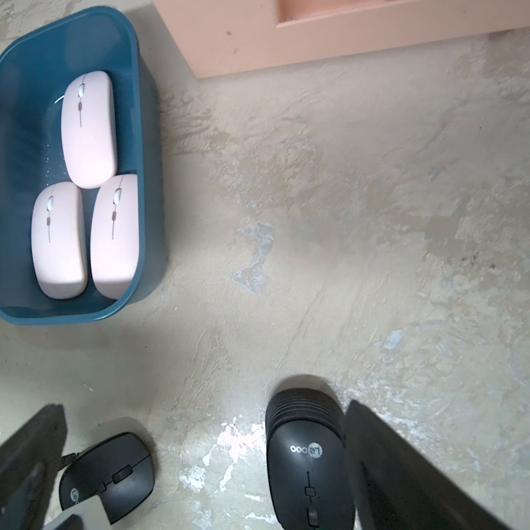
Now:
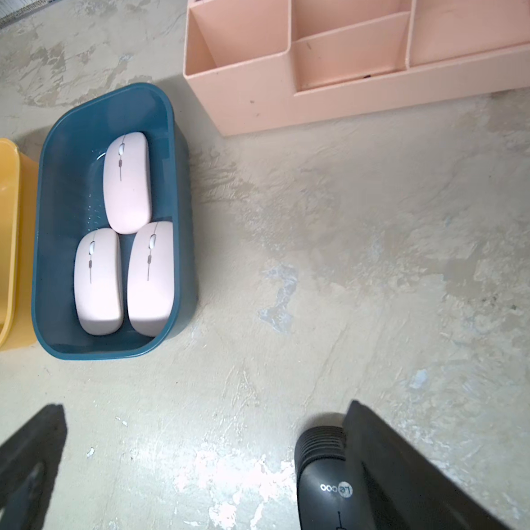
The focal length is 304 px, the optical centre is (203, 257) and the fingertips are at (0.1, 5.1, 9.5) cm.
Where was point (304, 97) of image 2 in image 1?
[288, 30]
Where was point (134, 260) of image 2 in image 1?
[97, 217]
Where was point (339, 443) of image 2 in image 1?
[312, 406]
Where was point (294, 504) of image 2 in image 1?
[264, 465]
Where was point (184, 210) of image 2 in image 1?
[152, 161]
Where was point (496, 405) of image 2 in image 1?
[467, 364]
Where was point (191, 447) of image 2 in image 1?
[161, 412]
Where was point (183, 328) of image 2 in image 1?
[152, 290]
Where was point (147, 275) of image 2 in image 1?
[111, 233]
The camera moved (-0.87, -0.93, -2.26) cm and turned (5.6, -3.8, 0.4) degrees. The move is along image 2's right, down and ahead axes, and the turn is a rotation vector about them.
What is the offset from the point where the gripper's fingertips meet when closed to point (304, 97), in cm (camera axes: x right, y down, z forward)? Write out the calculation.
In image 1: (288, 30)
Lens distortion: small
Without the rotation = (288, 30) rotated by (-5.6, 3.8, -0.4) degrees = (302, 69)
Shift in y = 69 − 97 = -28 px
Pixels from centre = 69 − 257 = -188 px
Depth = (focal length × move down − pixels from centre × move ahead) / shift = (304 × (-0.93) − (-188) × (-2.26)) / (-28) = (-282.72 − 424.88) / (-28) = -707.6 / (-28) = 25.3 cm
Right of the camera ≈ 8.5 cm
Down from the camera ≈ -12.4 cm
From the fingertips = (right, down, depth) − fingertips = (8.5, -12.4, 25.3) − (0.1, 5.1, 9.5) = (8.4, -17.5, 15.8) cm
Between the fingers? no
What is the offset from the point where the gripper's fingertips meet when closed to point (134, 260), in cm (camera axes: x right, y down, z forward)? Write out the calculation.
In image 1: (97, 217)
Lens distortion: small
Without the rotation = (97, 217) rotated by (-5.6, 3.8, -0.4) degrees = (120, 248)
Shift in x = 120 − 134 = -14 px
Pixels from centre = 120 − 203 = -83 px
Depth = (focal length × move right − pixels from centre × move ahead) / shift = (304 × (-0.87) − (-83) × (-2.26)) / (-14) = (-264.48 − 187.58) / (-14) = -452.06 / (-14) = 32.3 cm
Right of the camera = (x − centre x) × depth / focal length = (134 − 203) × 32.3 / 304 = -7.3 cm
Down from the camera = (y − centre y) × depth / focal length = (260 − 257) × 32.3 / 304 = 0.3 cm
From the fingertips = (right, down, depth) − fingertips = (-7.3, 0.3, 32.3) − (0.1, 5.1, 9.5) = (-7.4, -4.8, 22.8) cm
Between the fingers? no
